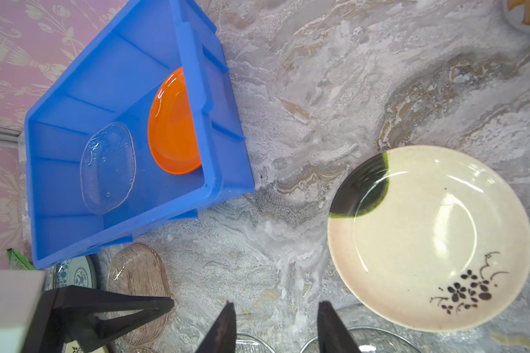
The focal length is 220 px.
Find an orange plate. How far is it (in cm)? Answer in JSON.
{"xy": [173, 124], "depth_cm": 33.4}
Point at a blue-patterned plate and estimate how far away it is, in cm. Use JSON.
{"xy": [75, 273], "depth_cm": 45.4}
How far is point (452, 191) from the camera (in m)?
0.195
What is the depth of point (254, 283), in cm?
27.9
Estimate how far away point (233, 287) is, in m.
0.293
